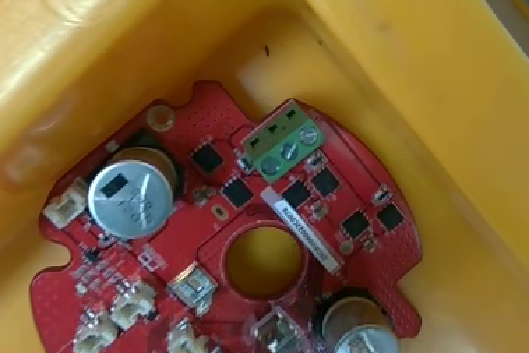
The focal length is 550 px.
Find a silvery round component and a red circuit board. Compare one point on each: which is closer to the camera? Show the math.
Silvery round component: at (133, 193), depth ≈ 11.0 cm
Red circuit board: at (203, 223), depth ≈ 13.0 cm
Depths: 11.0 < 13.0
Closer to the camera: silvery round component
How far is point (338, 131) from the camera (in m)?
0.133
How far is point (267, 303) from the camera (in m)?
0.136
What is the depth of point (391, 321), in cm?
14.2
